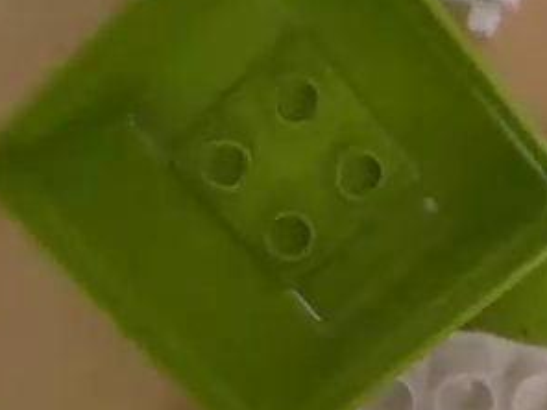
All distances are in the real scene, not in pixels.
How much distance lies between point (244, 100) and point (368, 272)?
0.115 ft

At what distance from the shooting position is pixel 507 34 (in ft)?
0.45

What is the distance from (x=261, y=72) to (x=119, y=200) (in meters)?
0.03

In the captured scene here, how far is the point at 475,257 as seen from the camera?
104 millimetres

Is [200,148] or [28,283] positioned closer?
[200,148]

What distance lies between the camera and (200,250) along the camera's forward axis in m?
0.12

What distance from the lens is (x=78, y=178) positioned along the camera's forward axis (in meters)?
0.11

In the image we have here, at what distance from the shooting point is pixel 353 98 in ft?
0.39

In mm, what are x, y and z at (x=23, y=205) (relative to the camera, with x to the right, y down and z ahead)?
(-34, 0, 104)

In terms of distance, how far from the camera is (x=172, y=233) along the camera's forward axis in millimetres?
119

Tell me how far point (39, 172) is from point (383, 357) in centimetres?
5.7

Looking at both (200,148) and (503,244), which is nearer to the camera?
(503,244)

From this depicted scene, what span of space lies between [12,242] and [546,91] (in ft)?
0.37

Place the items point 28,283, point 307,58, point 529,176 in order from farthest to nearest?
point 28,283
point 307,58
point 529,176

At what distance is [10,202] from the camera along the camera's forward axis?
0.10 metres

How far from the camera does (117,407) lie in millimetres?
161

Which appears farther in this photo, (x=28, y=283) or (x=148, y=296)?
(x=28, y=283)

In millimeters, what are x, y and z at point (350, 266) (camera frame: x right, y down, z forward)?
(13, 11, 122)

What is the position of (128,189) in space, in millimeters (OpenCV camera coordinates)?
(-23, -2, 118)

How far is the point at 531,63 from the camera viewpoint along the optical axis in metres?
0.14

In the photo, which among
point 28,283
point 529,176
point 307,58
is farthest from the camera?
point 28,283

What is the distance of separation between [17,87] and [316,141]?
65 mm

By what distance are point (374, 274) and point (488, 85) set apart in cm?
4.1
